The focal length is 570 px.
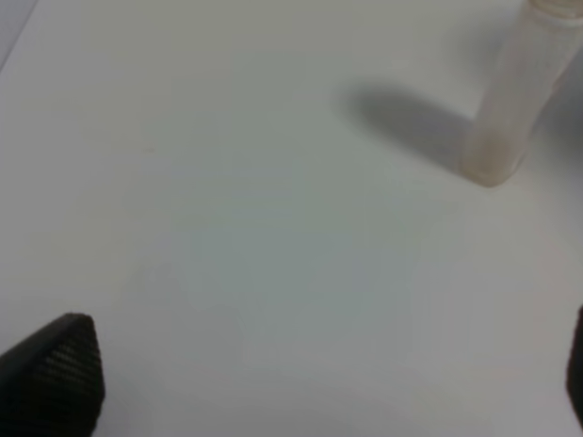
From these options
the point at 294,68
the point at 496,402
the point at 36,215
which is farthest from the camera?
the point at 294,68

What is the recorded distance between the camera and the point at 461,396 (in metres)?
0.302

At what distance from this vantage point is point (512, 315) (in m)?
0.334

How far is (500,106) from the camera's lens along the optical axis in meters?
0.366

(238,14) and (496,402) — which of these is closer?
(496,402)

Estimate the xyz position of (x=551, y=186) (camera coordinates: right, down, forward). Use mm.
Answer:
(180, -23, 399)

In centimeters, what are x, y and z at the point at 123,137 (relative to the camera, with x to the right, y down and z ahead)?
(-12.3, -6.0, 42.3)

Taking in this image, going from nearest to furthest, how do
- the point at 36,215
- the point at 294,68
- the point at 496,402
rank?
the point at 496,402 < the point at 36,215 < the point at 294,68

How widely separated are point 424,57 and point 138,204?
0.273 m

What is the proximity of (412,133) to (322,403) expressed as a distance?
220 mm

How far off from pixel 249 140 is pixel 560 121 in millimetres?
239

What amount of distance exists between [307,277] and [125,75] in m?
0.242

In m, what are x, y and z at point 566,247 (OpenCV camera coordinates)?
(0.174, 0.018, 0.366)

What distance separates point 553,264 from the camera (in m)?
0.357

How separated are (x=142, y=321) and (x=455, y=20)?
1.292 feet

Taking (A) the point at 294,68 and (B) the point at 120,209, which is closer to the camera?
(B) the point at 120,209

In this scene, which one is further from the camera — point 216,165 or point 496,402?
point 216,165

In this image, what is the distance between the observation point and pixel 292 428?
29.0 cm

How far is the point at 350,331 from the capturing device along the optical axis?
325 mm

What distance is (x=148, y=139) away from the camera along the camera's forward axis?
42.1 centimetres

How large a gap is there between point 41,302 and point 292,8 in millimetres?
349

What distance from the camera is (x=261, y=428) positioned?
0.290 metres

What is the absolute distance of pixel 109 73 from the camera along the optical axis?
46.9cm
